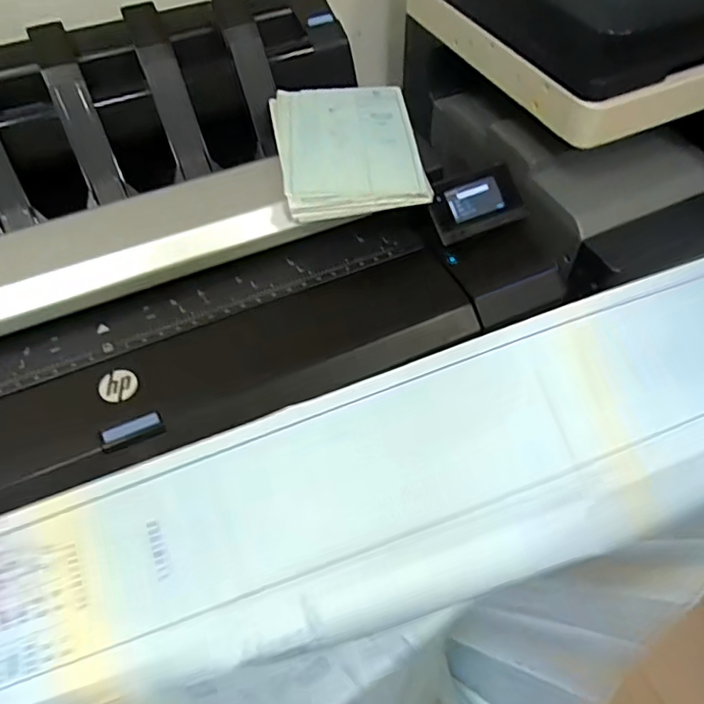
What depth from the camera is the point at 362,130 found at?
953 mm

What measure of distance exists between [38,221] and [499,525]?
97.2 cm

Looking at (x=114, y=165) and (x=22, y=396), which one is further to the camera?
(x=114, y=165)

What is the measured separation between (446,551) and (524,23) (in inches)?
39.79

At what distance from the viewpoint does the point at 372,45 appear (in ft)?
4.774

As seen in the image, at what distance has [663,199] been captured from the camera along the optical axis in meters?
1.098

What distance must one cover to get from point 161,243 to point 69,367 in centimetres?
24.7

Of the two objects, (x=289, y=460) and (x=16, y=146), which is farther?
(x=16, y=146)

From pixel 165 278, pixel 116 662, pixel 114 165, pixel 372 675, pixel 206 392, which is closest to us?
pixel 116 662

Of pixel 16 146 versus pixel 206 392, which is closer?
pixel 206 392

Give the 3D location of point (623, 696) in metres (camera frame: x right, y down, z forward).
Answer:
(0.636, 0.808, 1.334)

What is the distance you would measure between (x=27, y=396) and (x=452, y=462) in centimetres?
67.7

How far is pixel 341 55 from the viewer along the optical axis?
1131 millimetres

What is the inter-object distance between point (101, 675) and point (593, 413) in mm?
294

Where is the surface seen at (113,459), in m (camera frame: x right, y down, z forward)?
(-0.308, 0.138, 0.733)

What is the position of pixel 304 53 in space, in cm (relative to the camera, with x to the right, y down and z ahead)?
(-9.2, -58.4, 111.4)

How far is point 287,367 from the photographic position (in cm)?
78.8

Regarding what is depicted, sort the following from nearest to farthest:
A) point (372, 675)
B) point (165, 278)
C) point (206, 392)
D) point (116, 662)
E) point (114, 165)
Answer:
point (116, 662) → point (372, 675) → point (206, 392) → point (165, 278) → point (114, 165)

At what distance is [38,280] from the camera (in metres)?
0.885

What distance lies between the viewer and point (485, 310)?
34.48 inches

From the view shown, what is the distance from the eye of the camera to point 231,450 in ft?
1.003

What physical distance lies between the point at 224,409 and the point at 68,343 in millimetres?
266

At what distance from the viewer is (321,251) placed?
933 mm
